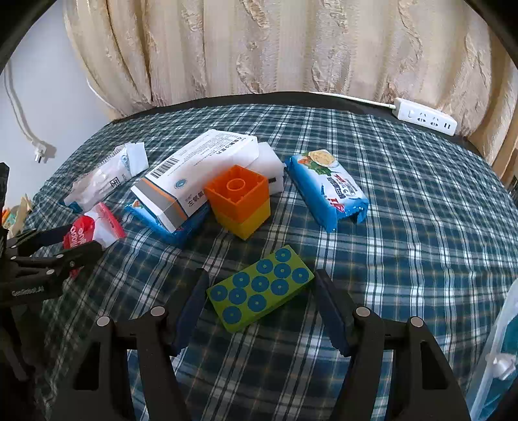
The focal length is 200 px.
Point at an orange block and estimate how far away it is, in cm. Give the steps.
Location: (236, 193)
Edge pixels: (216, 211), (257, 173)
Size in pixels = sqrt((257 - 216)^2 + (211 - 173)^2) = 56 px
True size: about 3.8 cm
Depth = focal length * true size / size in pixels = 200 * 3.8 / 56 = 13.6 cm
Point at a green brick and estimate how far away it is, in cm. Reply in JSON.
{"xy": [247, 296], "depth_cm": 10.6}
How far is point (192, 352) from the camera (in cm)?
9.9
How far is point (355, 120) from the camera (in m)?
0.28
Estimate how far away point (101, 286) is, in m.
0.13
